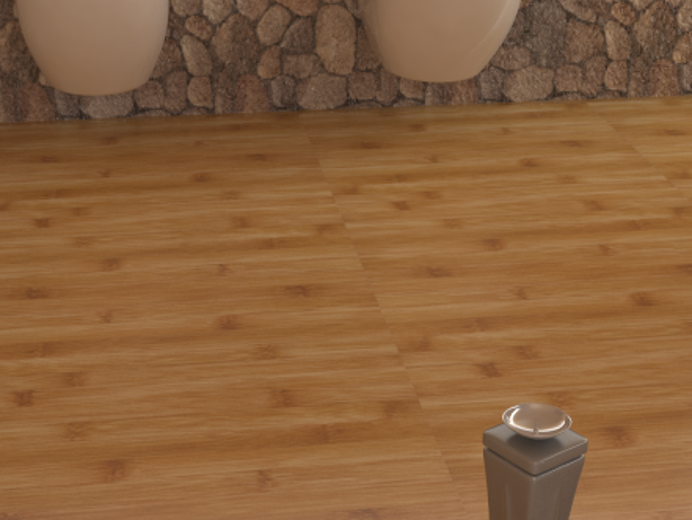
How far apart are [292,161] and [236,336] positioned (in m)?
1.02

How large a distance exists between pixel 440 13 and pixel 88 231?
3.28 feet

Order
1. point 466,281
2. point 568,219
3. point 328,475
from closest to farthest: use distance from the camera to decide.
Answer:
point 328,475 < point 466,281 < point 568,219

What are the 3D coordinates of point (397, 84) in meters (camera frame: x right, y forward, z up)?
(0.14, 3.95, 0.49)

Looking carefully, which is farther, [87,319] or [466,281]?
[466,281]

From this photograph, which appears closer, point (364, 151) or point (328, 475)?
point (328, 475)

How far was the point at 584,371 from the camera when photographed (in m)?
2.53

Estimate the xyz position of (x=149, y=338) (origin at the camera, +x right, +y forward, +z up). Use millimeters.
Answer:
(-373, 2629, -149)

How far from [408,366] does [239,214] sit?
0.83m

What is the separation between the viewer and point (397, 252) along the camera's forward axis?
3.03m

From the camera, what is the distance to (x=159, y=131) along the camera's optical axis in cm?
379

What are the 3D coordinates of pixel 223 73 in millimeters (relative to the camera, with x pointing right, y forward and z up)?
(-339, 3855, 513)

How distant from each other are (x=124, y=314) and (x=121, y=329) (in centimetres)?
6

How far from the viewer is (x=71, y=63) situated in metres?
3.36

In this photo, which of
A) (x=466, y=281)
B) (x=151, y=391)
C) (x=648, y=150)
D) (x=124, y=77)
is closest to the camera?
(x=151, y=391)

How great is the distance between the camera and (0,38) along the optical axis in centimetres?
372

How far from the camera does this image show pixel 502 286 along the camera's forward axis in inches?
113

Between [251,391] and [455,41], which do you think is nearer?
[251,391]

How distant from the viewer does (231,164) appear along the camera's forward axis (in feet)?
11.6

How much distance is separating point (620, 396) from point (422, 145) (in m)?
1.39

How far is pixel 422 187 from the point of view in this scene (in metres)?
3.40

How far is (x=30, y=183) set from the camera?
134 inches

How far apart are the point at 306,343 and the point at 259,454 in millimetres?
411
